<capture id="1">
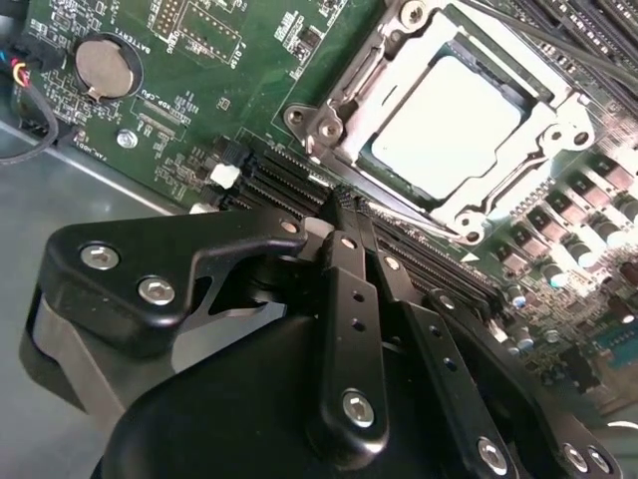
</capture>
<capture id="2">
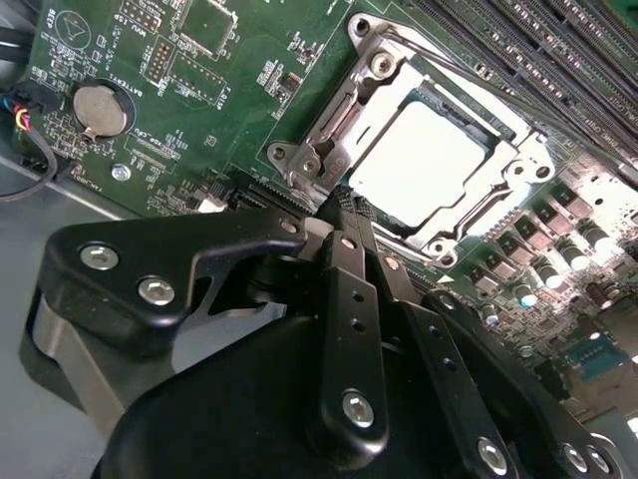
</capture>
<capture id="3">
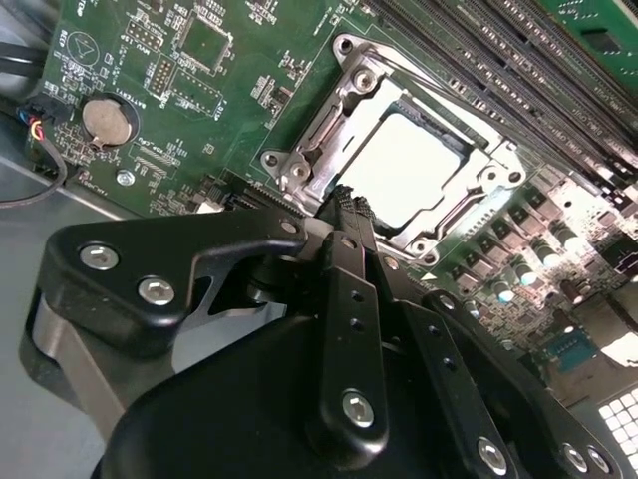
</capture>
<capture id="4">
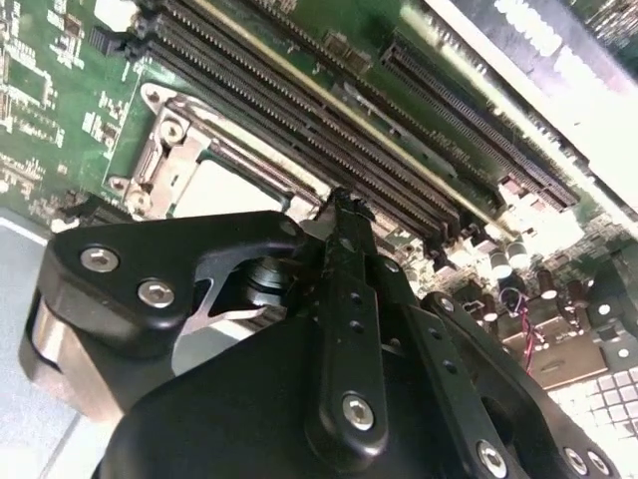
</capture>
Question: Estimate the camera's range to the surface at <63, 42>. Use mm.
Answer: 142 mm

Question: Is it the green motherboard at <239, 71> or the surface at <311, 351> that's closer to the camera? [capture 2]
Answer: The surface at <311, 351>

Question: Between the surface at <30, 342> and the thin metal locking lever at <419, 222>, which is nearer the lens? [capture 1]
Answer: The surface at <30, 342>

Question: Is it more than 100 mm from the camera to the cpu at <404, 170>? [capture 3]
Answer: Yep

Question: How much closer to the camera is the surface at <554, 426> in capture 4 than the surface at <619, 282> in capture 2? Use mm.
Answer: 112 mm

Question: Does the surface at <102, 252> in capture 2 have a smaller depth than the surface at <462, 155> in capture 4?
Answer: Yep

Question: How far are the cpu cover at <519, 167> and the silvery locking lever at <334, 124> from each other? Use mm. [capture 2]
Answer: 76 mm

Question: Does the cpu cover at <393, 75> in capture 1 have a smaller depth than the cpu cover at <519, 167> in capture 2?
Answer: Yep

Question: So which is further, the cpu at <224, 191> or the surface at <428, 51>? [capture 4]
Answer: The cpu at <224, 191>

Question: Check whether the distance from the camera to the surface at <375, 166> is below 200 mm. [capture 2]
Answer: Yep

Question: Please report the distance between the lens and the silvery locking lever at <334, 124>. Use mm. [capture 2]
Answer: 149 mm

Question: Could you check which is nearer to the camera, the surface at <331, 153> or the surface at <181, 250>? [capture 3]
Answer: The surface at <181, 250>

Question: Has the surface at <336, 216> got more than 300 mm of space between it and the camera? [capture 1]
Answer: Nope

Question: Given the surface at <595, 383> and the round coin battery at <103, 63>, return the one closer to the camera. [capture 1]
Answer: The round coin battery at <103, 63>

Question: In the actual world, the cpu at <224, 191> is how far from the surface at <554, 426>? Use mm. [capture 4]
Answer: 137 mm

